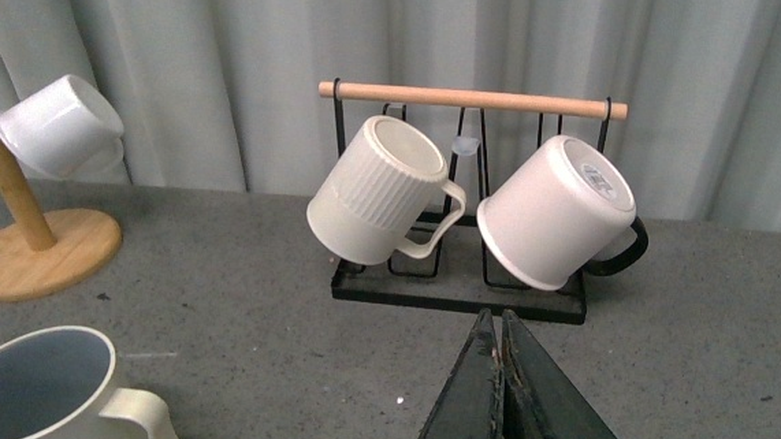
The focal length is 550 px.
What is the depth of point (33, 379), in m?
0.32
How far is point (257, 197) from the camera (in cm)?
63.6
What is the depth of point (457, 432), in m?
0.07
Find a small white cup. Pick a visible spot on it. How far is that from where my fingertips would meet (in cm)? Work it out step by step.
Where the fingertips would meet: pixel (481, 323), depth ≈ 10.0 cm
Small white cup: pixel (64, 129), depth ≈ 45.1 cm
Forward = object depth − fingertip depth = 45.1 − 10.0 = 35.1 cm
Right of the fingertips ≈ -32.0 cm
Down from the fingertips ≈ -8.2 cm
Straight-line distance = √(forward² + right² + down²) = √(35.1² + (-32.0)² + (-8.2)²) = 48.2 cm
